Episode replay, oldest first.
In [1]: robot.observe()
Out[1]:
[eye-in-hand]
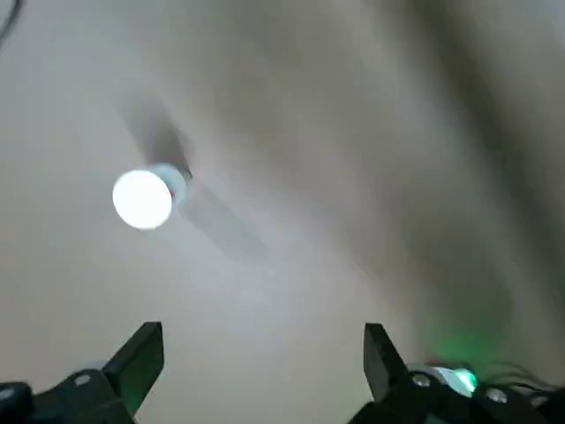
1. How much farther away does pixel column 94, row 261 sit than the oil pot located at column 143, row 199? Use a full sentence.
Pixel column 94, row 261 sits deeper in the scene than the oil pot located at column 143, row 199, by 18.3 cm.
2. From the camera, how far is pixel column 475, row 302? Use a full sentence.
Looking through the camera, pixel column 475, row 302 is about 66.1 cm away.
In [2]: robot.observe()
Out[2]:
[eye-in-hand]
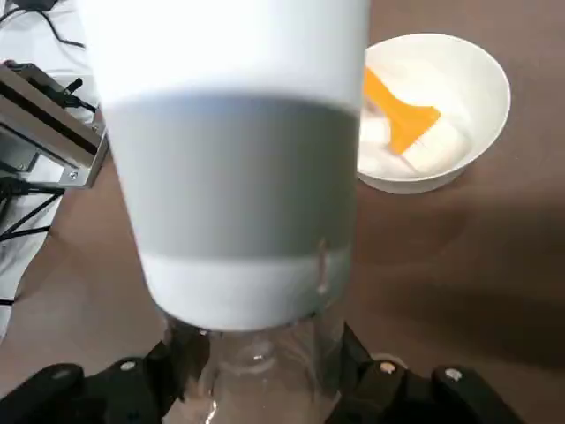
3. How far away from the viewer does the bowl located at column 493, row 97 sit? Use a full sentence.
The distance between the lens and the bowl located at column 493, row 97 is 21.9 cm.
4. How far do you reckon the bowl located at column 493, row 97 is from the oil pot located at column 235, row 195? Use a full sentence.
The bowl located at column 493, row 97 and the oil pot located at column 235, row 195 sit about 22.2 cm from each other.
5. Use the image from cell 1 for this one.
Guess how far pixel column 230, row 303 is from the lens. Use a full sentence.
Pixel column 230, row 303 appears at a camera distance of 59.1 cm.
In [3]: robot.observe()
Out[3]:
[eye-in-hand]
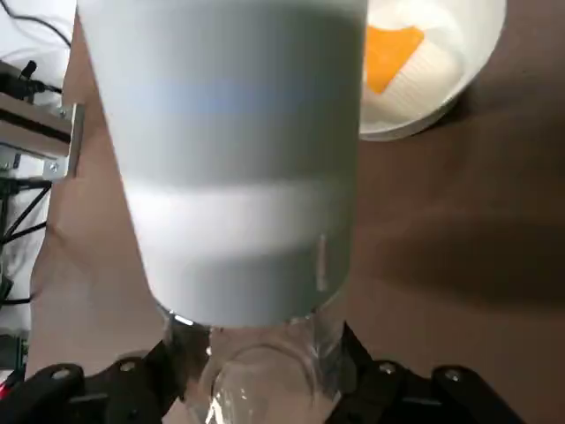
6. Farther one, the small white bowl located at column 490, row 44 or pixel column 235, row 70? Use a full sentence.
Of the small white bowl located at column 490, row 44 and pixel column 235, row 70, the one with the larger depth is the small white bowl located at column 490, row 44.
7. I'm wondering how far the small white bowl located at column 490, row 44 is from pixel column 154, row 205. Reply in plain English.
Straight-line distance, pixel column 154, row 205 to the small white bowl located at column 490, row 44: 17.5 cm.
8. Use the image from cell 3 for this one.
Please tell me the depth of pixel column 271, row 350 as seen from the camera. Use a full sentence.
Seen from the camera, pixel column 271, row 350 lies at a depth of 9.6 cm.
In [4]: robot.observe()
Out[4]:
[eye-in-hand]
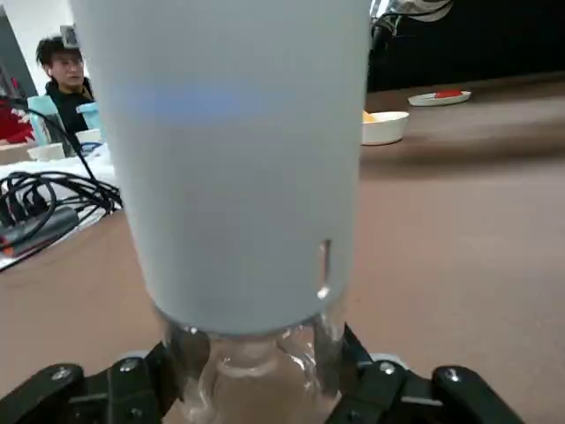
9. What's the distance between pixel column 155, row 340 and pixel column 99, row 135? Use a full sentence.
A straight line from pixel column 155, row 340 to pixel column 99, row 135 would be 100.3 cm long.
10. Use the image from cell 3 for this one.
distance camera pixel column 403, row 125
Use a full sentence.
The image puts pixel column 403, row 125 at a depth of 17.8 cm.
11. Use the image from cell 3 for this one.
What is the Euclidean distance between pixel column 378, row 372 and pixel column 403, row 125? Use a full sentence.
Taking depth into account, pixel column 378, row 372 and pixel column 403, row 125 are 12.6 cm apart.
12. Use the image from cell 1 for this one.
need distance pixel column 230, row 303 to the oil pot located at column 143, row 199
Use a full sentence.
Going straight from pixel column 230, row 303 to the oil pot located at column 143, row 199 covers 29.2 cm.
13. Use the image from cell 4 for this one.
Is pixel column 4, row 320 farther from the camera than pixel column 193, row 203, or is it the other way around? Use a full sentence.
Out of pixel column 4, row 320 and pixel column 193, row 203, the one further from the camera is pixel column 4, row 320.
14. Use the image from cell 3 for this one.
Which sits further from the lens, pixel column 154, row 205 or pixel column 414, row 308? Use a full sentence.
From the camera's viewpoint, the farther of pixel column 414, row 308 and pixel column 154, row 205 is pixel column 414, row 308.
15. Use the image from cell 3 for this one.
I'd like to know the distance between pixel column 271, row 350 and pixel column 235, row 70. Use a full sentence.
From pixel column 271, row 350 to pixel column 235, row 70 it is 7.3 cm.
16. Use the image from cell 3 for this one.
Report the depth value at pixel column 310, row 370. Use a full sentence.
Measured from the camera, pixel column 310, row 370 is 10.5 cm away.
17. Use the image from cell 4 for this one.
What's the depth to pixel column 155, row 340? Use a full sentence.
The camera sees pixel column 155, row 340 at a depth of 23.5 cm.
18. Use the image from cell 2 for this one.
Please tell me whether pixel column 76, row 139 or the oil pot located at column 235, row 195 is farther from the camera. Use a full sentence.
Of the pair pixel column 76, row 139 and the oil pot located at column 235, row 195, the one farther out is pixel column 76, row 139.
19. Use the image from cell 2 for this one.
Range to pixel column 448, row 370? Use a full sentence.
The depth of pixel column 448, row 370 is 10.0 cm.
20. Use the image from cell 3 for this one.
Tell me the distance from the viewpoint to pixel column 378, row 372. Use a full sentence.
Pixel column 378, row 372 sits 10.0 cm from the camera.
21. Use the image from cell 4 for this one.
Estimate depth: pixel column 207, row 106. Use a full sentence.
Pixel column 207, row 106 sits 6.1 cm from the camera.
